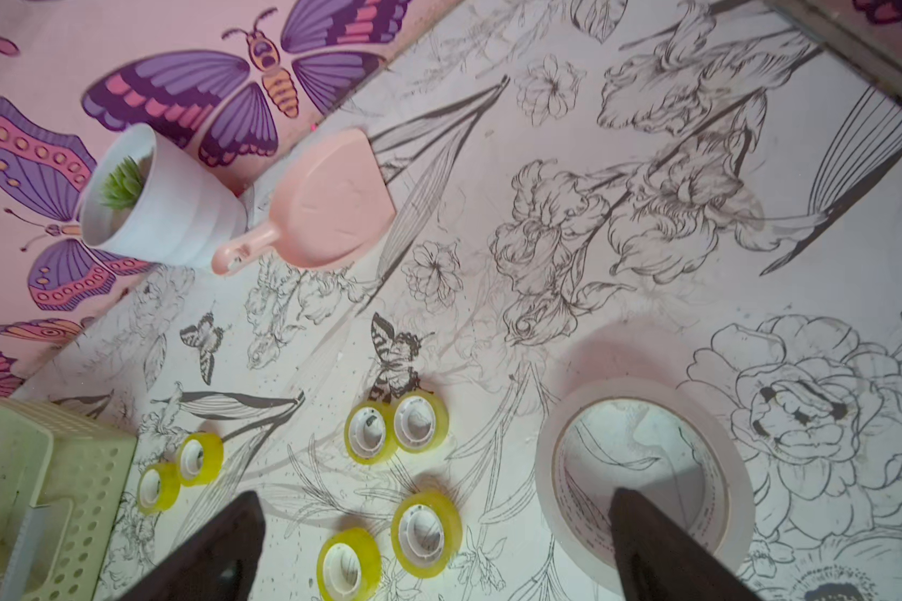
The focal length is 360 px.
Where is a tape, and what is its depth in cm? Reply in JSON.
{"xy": [427, 522], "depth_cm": 27.1}
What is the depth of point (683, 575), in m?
0.070
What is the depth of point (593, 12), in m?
0.310
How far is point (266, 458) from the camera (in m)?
0.350
